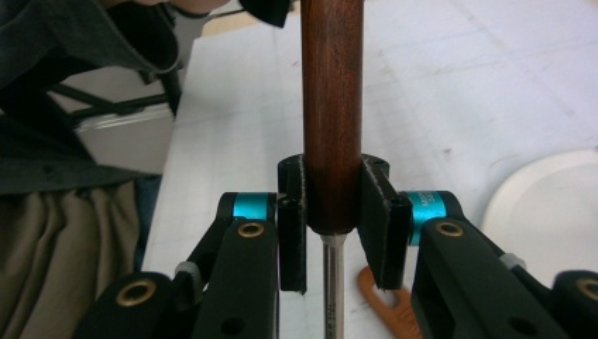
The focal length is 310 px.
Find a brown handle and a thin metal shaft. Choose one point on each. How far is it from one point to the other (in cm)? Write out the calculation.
Brown handle: at (330, 17), depth ≈ 8.3 cm
Thin metal shaft: at (333, 242), depth ≈ 9.6 cm
Gap across the image ≈ 6.4 cm
Depth gap = 9.6 - 8.3 = 1.3 cm
Straight-line distance = sqrt(gap across the image^2 + depth gap^2) = sqrt(6.4^2 + 1.3^2) = 6.5 cm
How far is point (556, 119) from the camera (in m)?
0.263
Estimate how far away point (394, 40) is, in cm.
37.8
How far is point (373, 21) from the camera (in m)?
0.415
